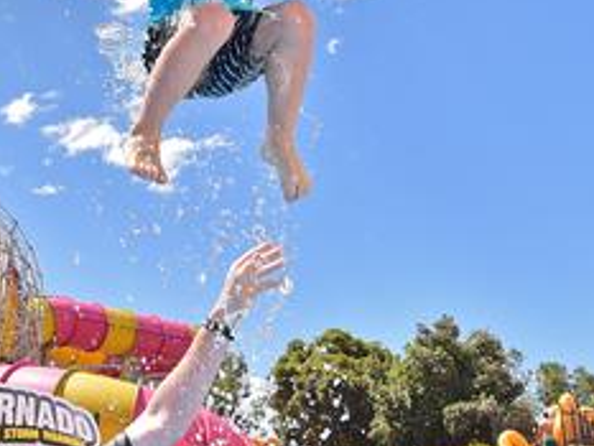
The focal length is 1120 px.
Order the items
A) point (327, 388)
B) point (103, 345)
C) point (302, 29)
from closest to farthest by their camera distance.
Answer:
point (302, 29)
point (103, 345)
point (327, 388)

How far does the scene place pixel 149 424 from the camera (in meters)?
3.17

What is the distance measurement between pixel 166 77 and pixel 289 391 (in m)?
36.9

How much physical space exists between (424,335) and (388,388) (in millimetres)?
2030

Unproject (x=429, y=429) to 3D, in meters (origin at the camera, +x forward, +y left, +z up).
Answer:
(35.52, -3.98, -6.30)

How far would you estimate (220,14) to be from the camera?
368 cm

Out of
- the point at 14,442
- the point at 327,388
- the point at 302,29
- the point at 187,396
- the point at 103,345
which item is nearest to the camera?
the point at 187,396

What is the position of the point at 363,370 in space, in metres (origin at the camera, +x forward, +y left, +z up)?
(39.02, -2.18, -5.00)

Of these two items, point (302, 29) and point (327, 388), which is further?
point (327, 388)

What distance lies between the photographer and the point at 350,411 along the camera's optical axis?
3873cm

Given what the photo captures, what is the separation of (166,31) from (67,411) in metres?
9.79

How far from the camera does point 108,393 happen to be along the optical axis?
51.4ft

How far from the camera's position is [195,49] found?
362cm

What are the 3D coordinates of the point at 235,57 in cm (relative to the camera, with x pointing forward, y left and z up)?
(396, 22, 59)

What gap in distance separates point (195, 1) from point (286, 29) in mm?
362

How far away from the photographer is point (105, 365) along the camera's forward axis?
922 inches

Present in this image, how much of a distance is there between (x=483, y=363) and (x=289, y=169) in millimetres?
33484

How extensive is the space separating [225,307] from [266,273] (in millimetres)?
155

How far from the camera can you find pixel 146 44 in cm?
404

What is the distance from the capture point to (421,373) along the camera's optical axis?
1401 inches

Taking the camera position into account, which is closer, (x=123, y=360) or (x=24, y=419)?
(x=24, y=419)

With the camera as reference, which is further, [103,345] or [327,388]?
[327,388]

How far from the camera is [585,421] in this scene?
2571 cm
